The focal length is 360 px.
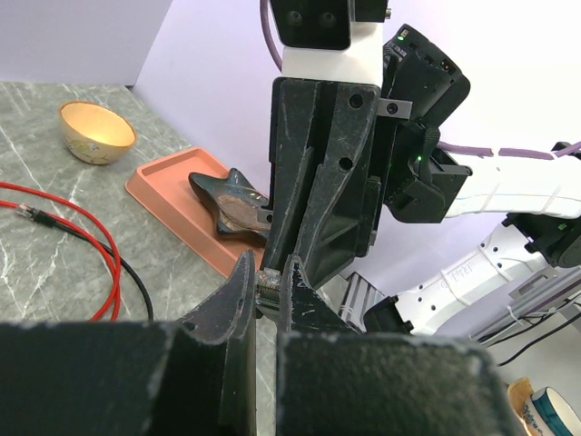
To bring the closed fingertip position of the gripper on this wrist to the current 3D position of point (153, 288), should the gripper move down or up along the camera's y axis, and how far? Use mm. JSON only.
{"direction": "down", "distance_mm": 74}

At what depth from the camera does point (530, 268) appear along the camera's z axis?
444 mm

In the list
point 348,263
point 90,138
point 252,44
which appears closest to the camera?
point 348,263

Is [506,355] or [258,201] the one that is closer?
[258,201]

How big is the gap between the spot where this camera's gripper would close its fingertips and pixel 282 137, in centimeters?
7.1

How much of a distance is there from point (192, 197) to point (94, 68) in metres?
0.372

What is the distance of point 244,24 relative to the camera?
2.446ft

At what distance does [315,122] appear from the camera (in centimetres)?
18.6

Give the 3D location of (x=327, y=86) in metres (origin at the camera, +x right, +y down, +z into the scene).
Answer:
(0.020, -0.070, 0.186)

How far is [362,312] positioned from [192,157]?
0.487 metres

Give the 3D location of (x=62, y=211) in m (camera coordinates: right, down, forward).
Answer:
(-0.307, -0.012, 0.477)

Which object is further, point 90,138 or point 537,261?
point 90,138

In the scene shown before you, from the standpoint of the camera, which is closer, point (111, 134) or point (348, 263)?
point (348, 263)

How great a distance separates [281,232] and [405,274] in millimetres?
725

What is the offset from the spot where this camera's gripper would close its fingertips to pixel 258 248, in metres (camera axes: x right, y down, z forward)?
(-0.051, 0.034, 0.507)

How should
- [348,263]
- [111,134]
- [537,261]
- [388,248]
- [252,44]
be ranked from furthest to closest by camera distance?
[388,248], [252,44], [111,134], [537,261], [348,263]

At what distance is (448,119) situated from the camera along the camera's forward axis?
0.681 metres

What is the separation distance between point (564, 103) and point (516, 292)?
383 millimetres

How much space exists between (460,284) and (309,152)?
39.3 centimetres

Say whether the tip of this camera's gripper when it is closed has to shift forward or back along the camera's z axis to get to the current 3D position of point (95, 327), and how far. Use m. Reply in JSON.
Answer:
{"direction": "back", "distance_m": 0.115}

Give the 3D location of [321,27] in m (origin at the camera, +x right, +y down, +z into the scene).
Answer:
(0.017, -0.101, 0.185)

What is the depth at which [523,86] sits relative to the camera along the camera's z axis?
2.065 ft

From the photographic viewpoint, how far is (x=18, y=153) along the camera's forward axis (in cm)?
50.0

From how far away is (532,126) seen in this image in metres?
0.646

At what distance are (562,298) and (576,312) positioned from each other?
0.036 meters

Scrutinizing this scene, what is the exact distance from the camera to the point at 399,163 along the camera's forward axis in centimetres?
29.0

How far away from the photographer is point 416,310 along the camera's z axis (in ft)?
1.666
